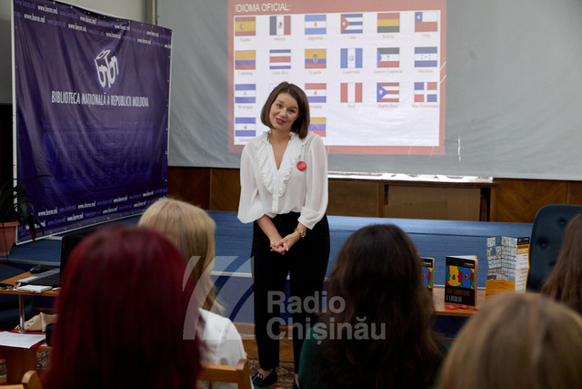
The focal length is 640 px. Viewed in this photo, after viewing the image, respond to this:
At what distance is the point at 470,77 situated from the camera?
6273 mm

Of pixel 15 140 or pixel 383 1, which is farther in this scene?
pixel 383 1

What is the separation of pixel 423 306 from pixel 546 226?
1568 mm

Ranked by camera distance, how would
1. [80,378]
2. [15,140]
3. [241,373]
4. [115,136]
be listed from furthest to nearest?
1. [115,136]
2. [15,140]
3. [241,373]
4. [80,378]

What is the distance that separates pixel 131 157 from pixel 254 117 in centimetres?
143

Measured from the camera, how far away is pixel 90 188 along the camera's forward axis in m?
5.54

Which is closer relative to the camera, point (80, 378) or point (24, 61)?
point (80, 378)

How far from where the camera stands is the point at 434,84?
635cm

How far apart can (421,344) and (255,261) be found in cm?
162

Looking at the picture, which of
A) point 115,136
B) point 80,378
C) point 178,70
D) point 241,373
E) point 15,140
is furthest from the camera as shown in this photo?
point 178,70

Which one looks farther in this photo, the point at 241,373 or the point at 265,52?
the point at 265,52

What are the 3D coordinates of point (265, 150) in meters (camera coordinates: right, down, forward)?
(-0.12, -0.20, 2.94)

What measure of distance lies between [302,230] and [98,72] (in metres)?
3.49

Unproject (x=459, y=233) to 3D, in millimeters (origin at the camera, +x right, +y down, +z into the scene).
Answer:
(1475, 342, 5559)

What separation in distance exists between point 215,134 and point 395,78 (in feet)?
6.61

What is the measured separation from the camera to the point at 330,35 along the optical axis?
650 cm

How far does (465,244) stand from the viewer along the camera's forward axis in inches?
200

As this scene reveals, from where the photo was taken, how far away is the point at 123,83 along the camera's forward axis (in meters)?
5.89

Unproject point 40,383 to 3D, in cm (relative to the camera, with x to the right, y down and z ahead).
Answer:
(-54, 41, 137)

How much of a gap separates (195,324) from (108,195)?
4.98m

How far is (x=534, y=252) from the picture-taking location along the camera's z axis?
274 cm

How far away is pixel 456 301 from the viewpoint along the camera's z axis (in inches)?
103

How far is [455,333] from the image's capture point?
11.5 ft
